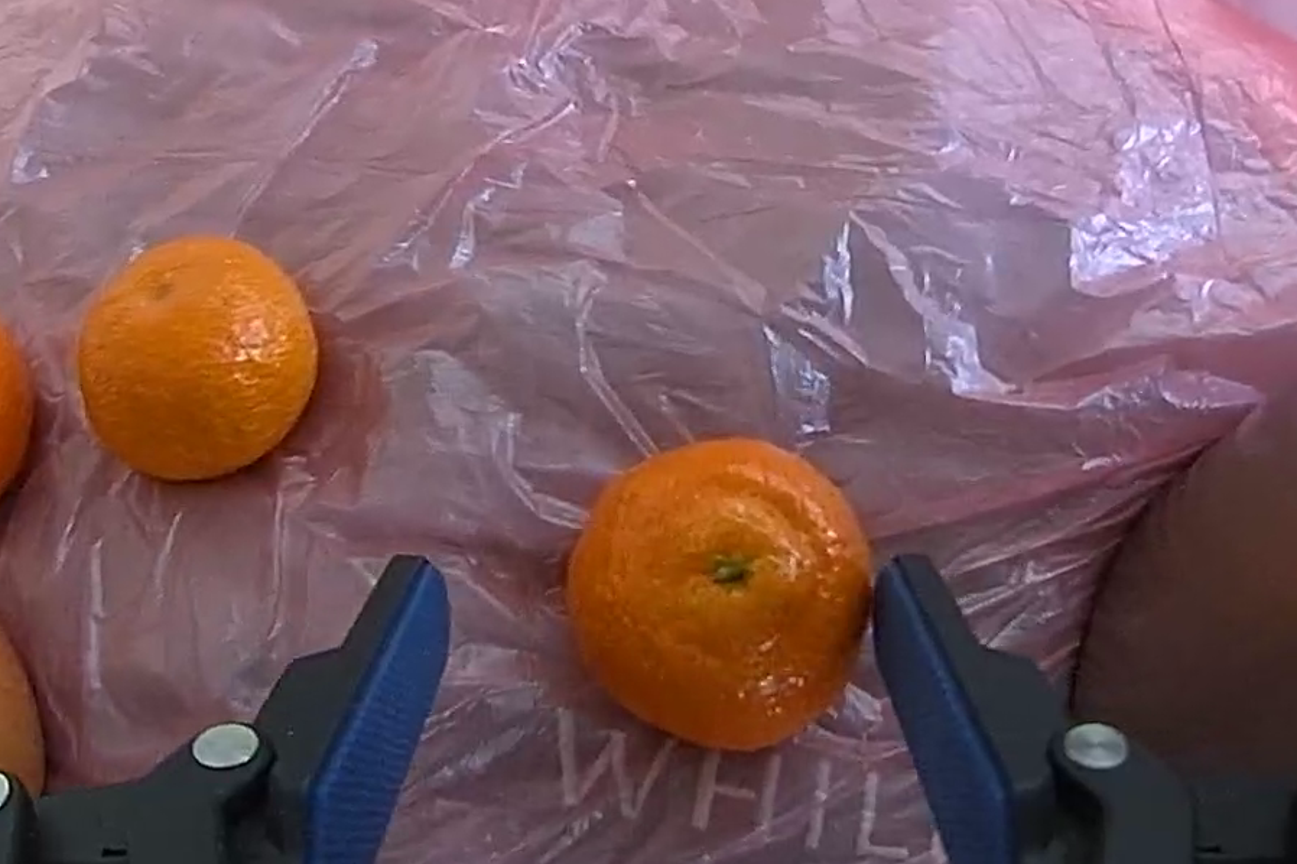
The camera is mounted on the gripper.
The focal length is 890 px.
Input: Does the width of the small orange at pixel (x=722, y=562) exceed 2 cm? Reply YES or NO.
Output: YES
Input: please estimate depth for the small orange at pixel (x=722, y=562)
Output: 11.0 cm
